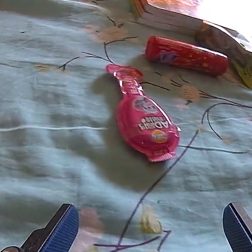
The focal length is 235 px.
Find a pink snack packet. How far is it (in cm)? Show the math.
Pixel: (147, 119)
Opposite edges: (118, 127), (154, 101)
Size in pixels = √((154 − 118)² + (127 − 101)²) = 44 px
True size ≈ 3.5 cm
Distance from the camera = focal length × true size ÷ size in pixels = 235 × 3.5 ÷ 44 = 18.7 cm
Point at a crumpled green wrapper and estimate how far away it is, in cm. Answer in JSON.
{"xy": [251, 66], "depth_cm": 28.4}
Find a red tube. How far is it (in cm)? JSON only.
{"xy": [185, 56], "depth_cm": 23.0}
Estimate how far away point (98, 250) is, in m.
0.118
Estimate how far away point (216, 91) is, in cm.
24.5
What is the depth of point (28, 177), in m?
0.130
